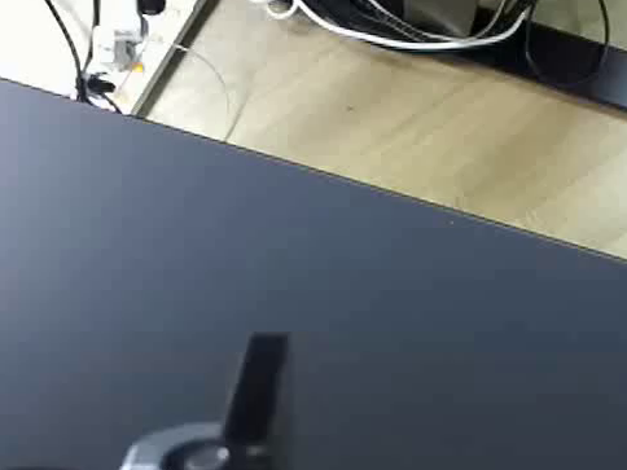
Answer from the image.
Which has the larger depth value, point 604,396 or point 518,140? It's point 518,140.
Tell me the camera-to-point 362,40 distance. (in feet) The camera is 4.0 feet from point 362,40.
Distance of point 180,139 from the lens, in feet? Maybe 1.6 feet.
